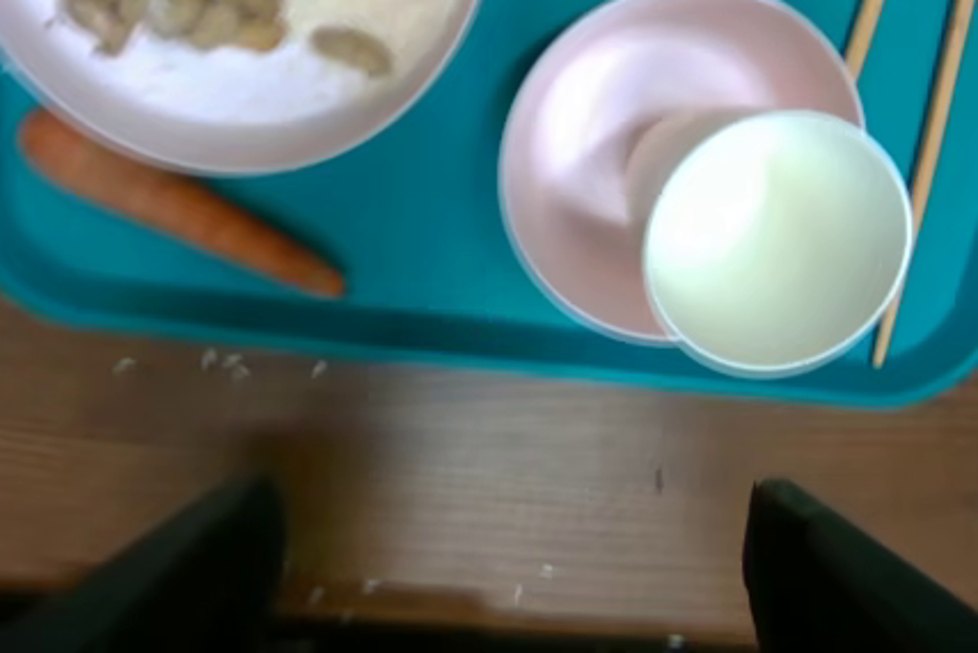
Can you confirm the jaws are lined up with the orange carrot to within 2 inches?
no
